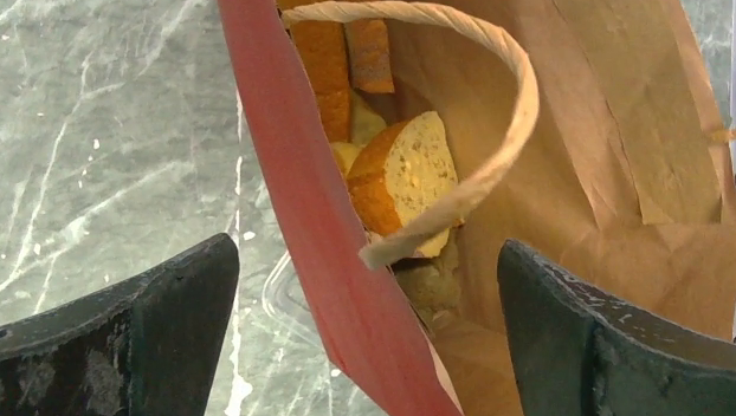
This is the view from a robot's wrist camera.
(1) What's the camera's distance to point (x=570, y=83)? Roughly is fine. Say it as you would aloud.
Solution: twenty-four centimetres
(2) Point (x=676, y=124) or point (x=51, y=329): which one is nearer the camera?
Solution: point (x=51, y=329)
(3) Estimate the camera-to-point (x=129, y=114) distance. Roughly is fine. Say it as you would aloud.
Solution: thirty-eight centimetres
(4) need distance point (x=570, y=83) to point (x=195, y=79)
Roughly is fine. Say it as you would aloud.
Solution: twenty-eight centimetres
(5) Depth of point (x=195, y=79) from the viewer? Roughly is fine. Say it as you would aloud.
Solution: thirty-nine centimetres
